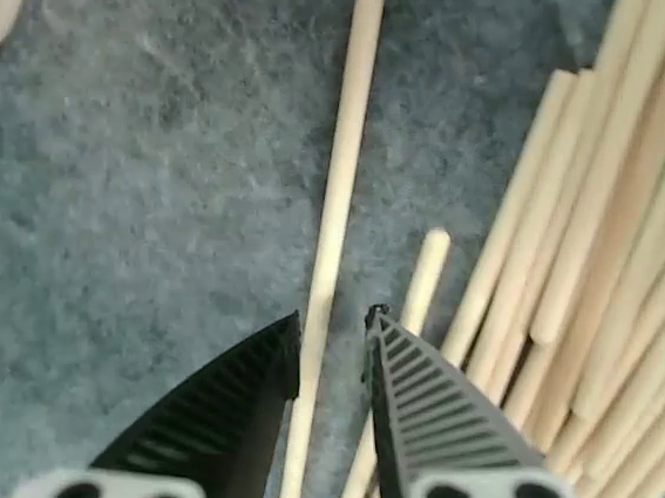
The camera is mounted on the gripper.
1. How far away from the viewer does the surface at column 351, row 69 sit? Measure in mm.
Around 111 mm.
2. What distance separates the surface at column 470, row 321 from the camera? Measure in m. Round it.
Around 0.13 m.
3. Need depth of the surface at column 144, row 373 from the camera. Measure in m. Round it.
Around 0.15 m.
